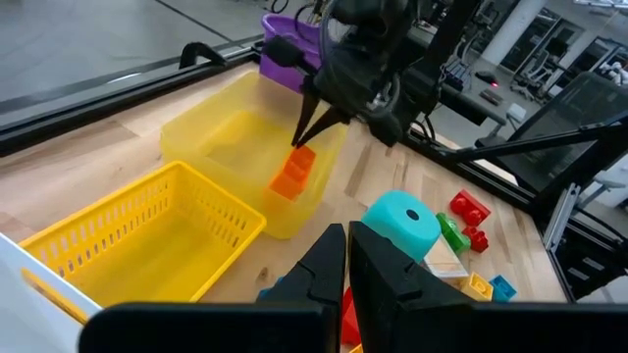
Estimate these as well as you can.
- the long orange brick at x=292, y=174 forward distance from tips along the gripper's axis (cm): 27.2
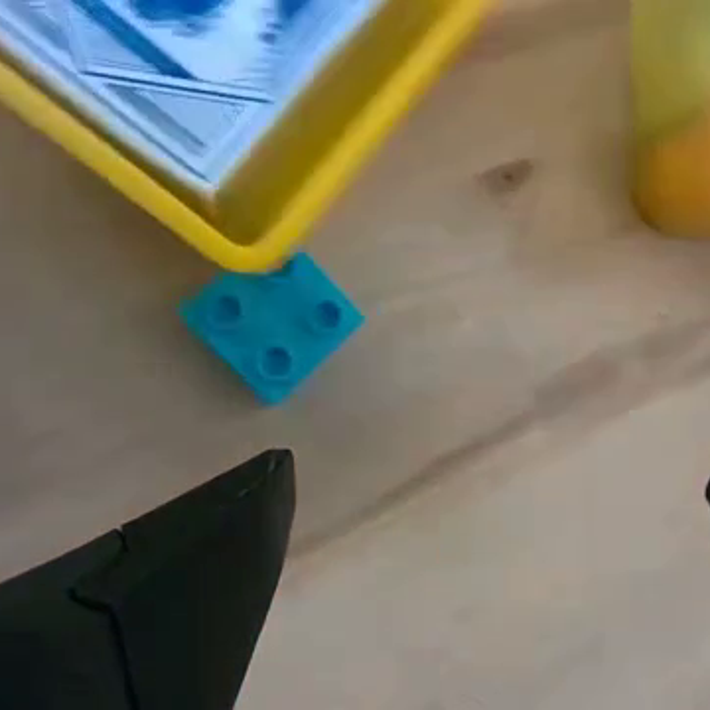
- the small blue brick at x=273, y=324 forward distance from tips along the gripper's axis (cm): 4.8
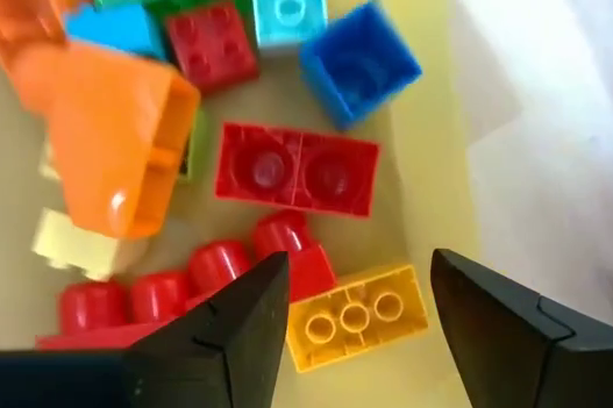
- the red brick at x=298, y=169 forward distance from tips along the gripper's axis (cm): 5.3
